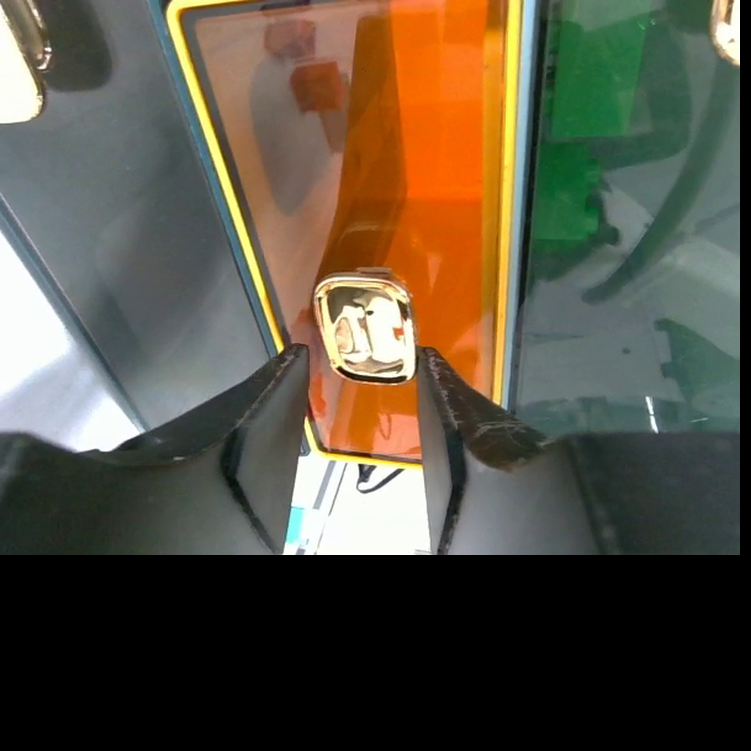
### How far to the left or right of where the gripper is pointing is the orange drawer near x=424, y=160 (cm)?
1.6 right

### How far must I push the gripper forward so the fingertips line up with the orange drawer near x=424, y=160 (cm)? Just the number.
1.5

